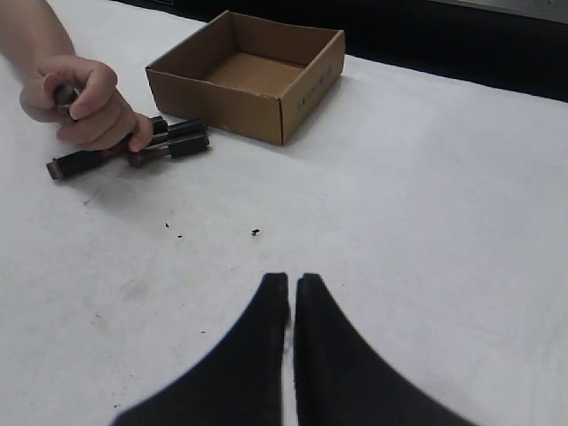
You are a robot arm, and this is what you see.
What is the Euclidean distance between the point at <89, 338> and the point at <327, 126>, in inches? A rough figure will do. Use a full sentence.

Between the point at <89, 338> and the point at <327, 126>, the distance is 11 inches.

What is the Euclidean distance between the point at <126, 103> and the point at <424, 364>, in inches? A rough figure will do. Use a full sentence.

Between the point at <126, 103> and the point at <424, 364>, the distance is 12 inches.

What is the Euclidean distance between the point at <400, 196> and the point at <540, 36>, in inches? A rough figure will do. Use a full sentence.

Between the point at <400, 196> and the point at <540, 36>, the distance is 11 inches.

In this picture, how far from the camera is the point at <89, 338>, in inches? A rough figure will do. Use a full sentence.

In camera coordinates, the point at <89, 338> has a depth of 11 inches.

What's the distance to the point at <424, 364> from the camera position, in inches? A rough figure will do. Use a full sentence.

The distance from the camera to the point at <424, 364> is 10 inches.

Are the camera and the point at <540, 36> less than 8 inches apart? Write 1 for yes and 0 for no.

0

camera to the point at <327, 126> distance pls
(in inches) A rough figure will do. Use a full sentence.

From where the picture was taken, the point at <327, 126> is about 17 inches away.

